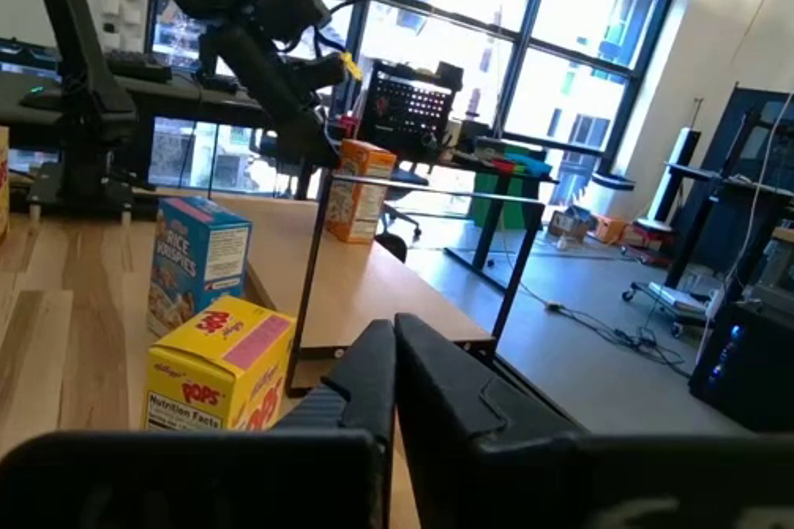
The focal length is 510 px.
In a straight line, how far is the blue cereal box at (x=201, y=247) from the fingertips? (in centimetres) Roughly is fine. Answer: Approx. 31cm.
